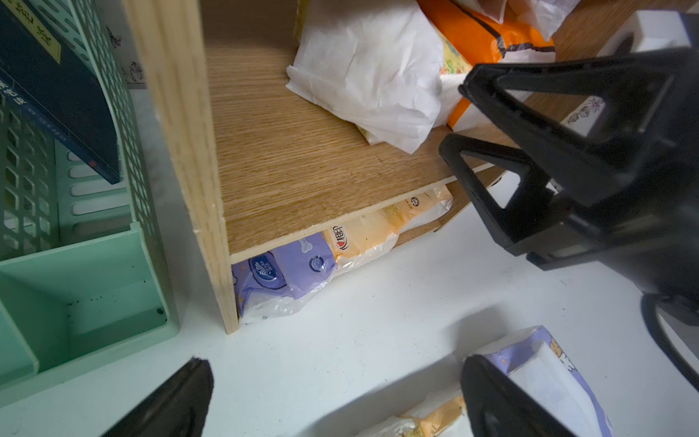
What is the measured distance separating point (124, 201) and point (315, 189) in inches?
10.34

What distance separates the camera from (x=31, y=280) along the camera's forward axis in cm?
18.6

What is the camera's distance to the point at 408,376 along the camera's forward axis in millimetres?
300

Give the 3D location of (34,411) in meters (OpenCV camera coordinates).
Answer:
(-0.247, 0.141, 0.196)

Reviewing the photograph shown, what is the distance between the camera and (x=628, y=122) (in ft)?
0.38

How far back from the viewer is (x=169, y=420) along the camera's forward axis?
6.9 centimetres

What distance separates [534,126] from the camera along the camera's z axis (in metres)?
0.13

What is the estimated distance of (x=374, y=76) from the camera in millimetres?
162

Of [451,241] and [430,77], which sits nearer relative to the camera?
[430,77]

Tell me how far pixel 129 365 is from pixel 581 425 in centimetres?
41.6

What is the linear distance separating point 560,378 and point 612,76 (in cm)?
26.4

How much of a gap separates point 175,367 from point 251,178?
0.654ft

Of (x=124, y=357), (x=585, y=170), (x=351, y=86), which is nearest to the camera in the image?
(x=585, y=170)

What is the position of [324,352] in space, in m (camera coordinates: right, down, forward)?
(-0.028, 0.135, 0.285)

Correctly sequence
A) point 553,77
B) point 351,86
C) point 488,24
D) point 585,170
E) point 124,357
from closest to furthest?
point 585,170, point 553,77, point 351,86, point 488,24, point 124,357

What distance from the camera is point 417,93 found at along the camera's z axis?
0.15 meters

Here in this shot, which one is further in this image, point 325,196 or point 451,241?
point 451,241

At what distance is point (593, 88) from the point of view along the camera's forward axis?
0.438 feet

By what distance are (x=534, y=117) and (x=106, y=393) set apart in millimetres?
355

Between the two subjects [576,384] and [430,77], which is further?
[576,384]

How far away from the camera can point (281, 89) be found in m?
0.20

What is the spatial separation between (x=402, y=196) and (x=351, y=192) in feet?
0.14

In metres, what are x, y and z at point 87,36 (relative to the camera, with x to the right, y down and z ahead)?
(-0.214, -0.139, 0.206)
